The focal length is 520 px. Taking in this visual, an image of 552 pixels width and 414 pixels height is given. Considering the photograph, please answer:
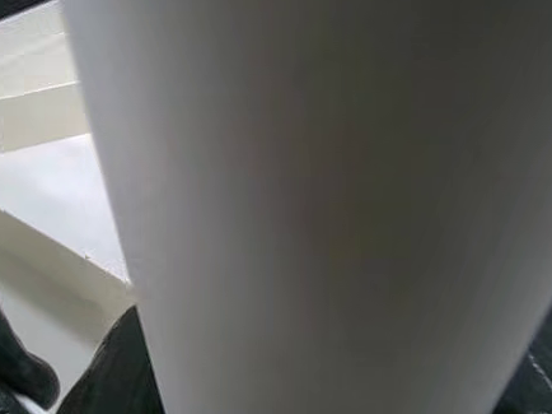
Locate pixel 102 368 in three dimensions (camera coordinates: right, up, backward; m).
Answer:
(-0.022, -0.020, -0.064)

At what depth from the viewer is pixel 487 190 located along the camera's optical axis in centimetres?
4.6

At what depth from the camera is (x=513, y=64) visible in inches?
1.61

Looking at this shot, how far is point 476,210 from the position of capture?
4.7 cm

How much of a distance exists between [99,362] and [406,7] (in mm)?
54

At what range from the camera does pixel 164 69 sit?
4.3 centimetres

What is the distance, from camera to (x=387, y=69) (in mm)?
40

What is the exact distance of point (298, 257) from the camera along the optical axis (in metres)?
0.049

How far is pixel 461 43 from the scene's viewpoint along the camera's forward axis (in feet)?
0.130

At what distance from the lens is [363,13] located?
39 mm

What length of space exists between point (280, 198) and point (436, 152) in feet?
0.045

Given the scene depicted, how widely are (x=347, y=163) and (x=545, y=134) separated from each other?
0.016 meters

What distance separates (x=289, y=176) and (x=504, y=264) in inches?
0.94

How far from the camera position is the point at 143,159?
49 mm

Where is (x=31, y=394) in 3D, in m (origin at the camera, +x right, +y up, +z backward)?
(-0.071, -0.054, -0.143)

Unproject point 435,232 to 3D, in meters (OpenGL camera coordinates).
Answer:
(0.014, -0.002, -0.048)

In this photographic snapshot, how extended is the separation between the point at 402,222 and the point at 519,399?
31 mm
